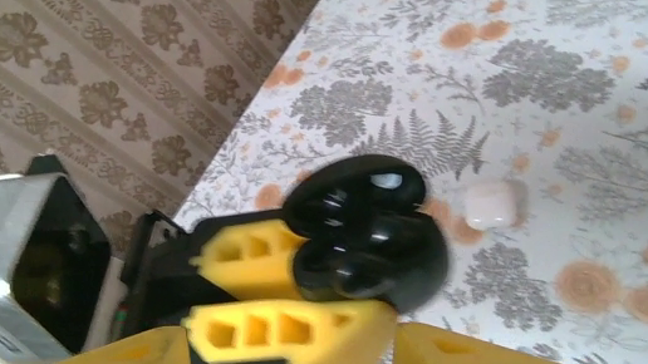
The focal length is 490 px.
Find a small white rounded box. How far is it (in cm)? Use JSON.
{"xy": [495, 201], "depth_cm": 43.5}
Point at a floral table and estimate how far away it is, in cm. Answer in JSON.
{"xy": [583, 85], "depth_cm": 46.7}
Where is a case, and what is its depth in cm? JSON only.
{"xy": [376, 230], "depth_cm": 14.7}
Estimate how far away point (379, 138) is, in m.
0.575
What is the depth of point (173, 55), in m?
0.737
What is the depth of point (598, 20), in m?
0.495
